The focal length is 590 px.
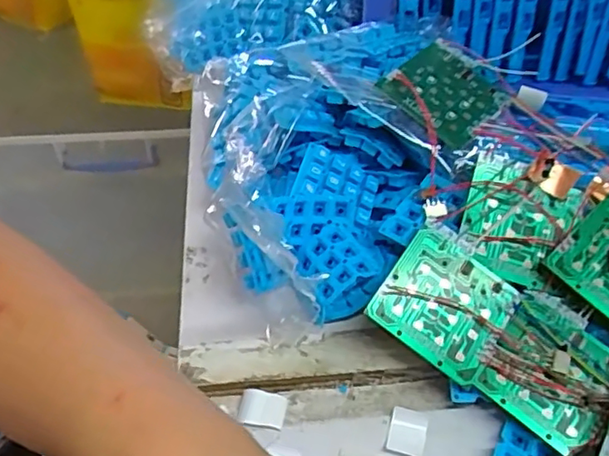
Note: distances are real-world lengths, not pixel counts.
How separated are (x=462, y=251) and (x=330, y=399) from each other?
0.119 metres

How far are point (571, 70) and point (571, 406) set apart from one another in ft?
1.120

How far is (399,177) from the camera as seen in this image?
1.371ft

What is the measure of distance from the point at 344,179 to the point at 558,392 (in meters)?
0.187

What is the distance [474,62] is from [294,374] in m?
0.246

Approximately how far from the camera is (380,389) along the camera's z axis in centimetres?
35.9

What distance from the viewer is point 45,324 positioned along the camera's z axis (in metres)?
0.261

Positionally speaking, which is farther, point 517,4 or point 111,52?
point 111,52

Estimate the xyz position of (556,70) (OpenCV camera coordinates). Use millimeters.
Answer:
(230, -144, 544)

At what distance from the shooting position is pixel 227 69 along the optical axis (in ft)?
1.519

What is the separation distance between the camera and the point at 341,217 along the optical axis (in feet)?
1.281

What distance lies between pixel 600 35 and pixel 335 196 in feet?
1.011

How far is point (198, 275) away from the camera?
412 millimetres

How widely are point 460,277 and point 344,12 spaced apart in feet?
0.984

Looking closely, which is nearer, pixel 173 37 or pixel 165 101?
pixel 173 37

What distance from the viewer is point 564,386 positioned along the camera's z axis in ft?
1.079

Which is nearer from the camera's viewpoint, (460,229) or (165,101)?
(460,229)

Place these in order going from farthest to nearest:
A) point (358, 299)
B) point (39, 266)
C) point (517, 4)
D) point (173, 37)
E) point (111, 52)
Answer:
point (111, 52) → point (173, 37) → point (517, 4) → point (358, 299) → point (39, 266)

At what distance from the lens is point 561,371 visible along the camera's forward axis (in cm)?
33.2

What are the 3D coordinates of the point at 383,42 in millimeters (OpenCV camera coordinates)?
(60, -142, 455)

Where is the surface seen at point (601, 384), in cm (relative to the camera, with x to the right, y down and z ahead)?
(16.3, 8.6, 32.6)

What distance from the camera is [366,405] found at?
0.353 metres

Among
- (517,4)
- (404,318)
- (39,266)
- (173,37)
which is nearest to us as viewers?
(39,266)
